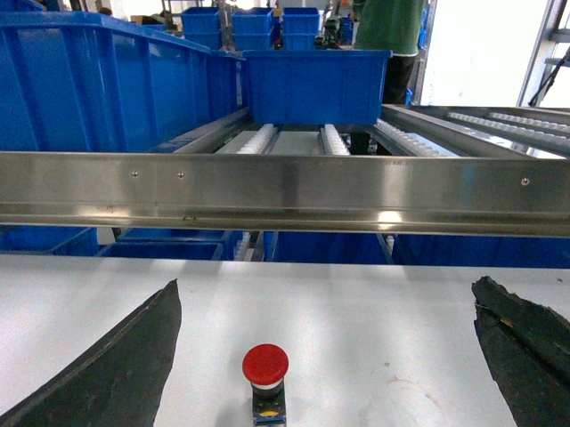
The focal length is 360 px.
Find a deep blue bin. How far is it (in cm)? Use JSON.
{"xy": [305, 75], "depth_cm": 86.8}
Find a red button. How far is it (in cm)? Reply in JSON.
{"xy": [265, 362], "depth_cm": 29.8}
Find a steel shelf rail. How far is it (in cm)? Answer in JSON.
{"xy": [508, 193], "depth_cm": 42.4}
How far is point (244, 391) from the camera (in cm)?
35.2
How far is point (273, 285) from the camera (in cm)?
49.0
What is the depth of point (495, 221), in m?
0.439
